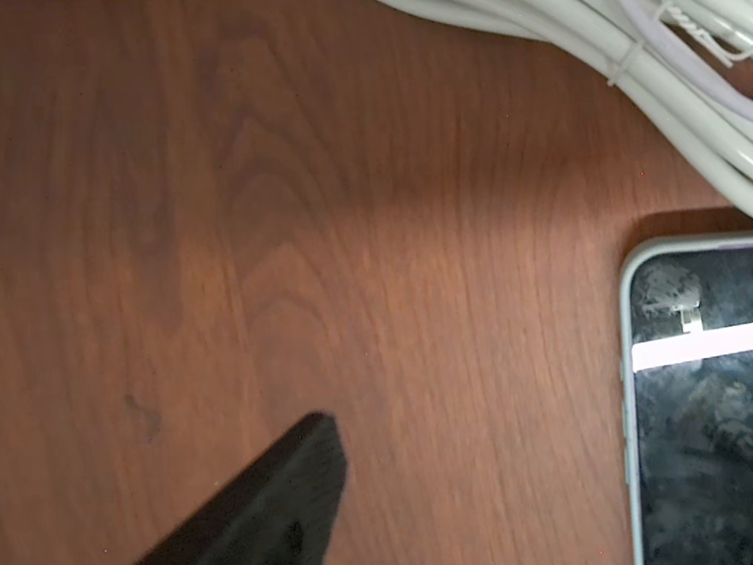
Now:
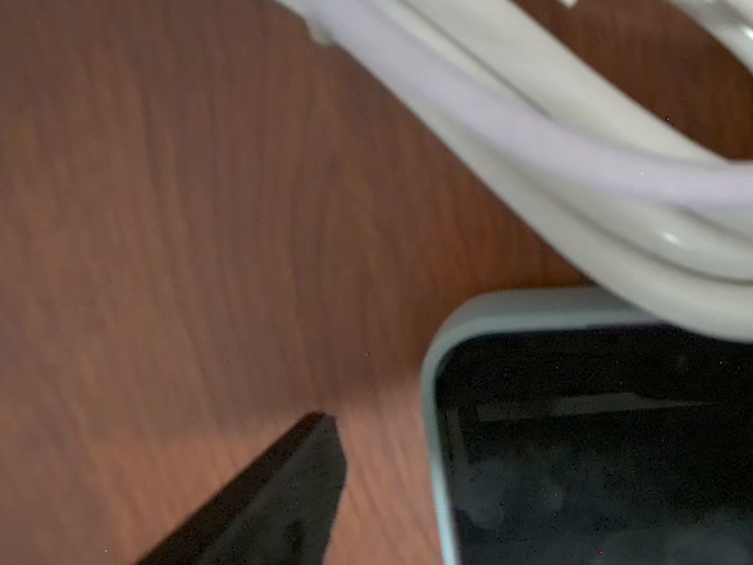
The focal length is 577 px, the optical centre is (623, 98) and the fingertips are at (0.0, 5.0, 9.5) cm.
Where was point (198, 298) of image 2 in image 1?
[471, 247]
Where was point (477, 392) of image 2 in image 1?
[653, 289]
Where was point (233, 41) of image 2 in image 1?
[515, 92]
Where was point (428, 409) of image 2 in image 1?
[624, 301]
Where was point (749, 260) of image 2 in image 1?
out of view
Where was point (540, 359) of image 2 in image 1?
[690, 268]
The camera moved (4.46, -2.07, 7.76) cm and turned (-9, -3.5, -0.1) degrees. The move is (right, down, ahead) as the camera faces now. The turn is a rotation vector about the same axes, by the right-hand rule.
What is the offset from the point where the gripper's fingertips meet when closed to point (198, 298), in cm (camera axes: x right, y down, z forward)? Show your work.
In image 1: (471, 247)
Lens distortion: small
Corrected for the turn = (471, 247) rotated by (9, 3.5, 0.1) degrees = (512, 152)
Disparity in x = 512 - 198 = 314 px
Pixels from centre = 512 - 623 = -111 px
Depth = (focal length * move right - pixels from centre * move ahead) / disparity = (577 * 4.46 - (-111) * 7.76) / 314 = (2573.42 - (-861.36)) / 314 = 3434.78 / 314 = 10.9 cm
Right of the camera: about -8.0 cm
Down from the camera: about 3.5 cm
Offset = (right, down, depth) - fingertips = (-8.0, 3.5, 10.9) - (0.0, 5.0, 9.5) = (-8.0, -1.5, 1.4) cm
Between the fingers? no
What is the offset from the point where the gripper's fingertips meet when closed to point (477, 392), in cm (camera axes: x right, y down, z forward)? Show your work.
In image 1: (653, 289)
Lens distortion: small
Corrected for the turn = (653, 289) rotated by (9, 3.5, 0.1) degrees = (686, 193)
Disparity in x = 686 - 477 = 209 px
Pixels from centre = 686 - 623 = 63 px
Depth = (focal length * move right - pixels from centre * move ahead) / disparity = (577 * 4.46 - 63 * 7.76) / 209 = (2573.42 - 488.88) / 209 = 2084.54 / 209 = 10.0 cm
Right of the camera: about -2.5 cm
Down from the camera: about 4.7 cm
Offset = (right, down, depth) - fingertips = (-2.5, 4.7, 10.0) - (0.0, 5.0, 9.5) = (-2.5, -0.3, 0.5) cm
Between the fingers? maybe
